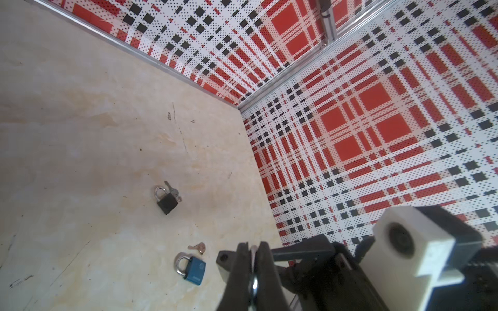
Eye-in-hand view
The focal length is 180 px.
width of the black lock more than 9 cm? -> No
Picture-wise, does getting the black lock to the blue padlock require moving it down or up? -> Down
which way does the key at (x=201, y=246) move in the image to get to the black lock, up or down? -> Up
